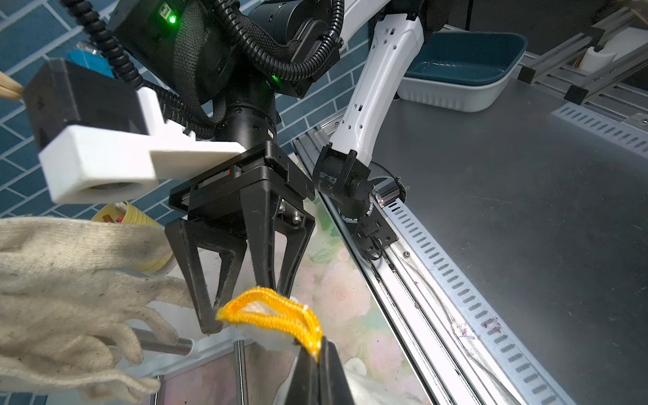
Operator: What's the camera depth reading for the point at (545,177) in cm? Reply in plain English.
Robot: The depth of the point at (545,177) is 39.1 cm.
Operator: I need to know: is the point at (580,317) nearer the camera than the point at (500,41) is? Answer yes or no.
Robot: Yes.
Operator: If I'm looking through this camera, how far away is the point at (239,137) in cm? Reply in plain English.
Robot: From where the picture was taken, the point at (239,137) is about 16.8 cm away.
